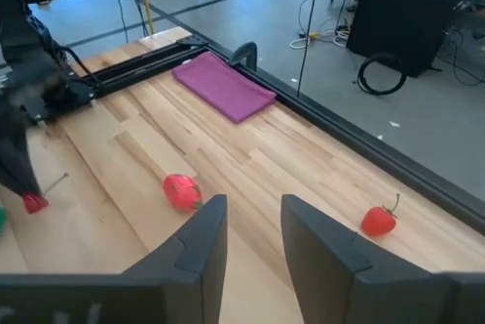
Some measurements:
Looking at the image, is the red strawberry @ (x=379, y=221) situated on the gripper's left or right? Right.
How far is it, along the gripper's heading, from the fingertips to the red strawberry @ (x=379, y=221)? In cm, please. Approximately 29 centimetres.
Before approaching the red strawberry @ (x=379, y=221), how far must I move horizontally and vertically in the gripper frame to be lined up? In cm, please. 20 centimetres to the right, 20 centimetres down.
